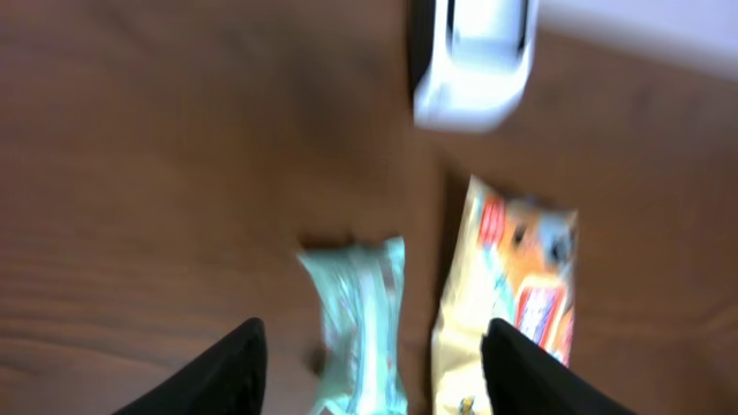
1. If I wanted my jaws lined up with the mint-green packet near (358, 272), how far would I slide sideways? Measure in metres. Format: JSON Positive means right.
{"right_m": -0.009}
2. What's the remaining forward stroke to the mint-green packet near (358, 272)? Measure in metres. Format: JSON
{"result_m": 0.141}
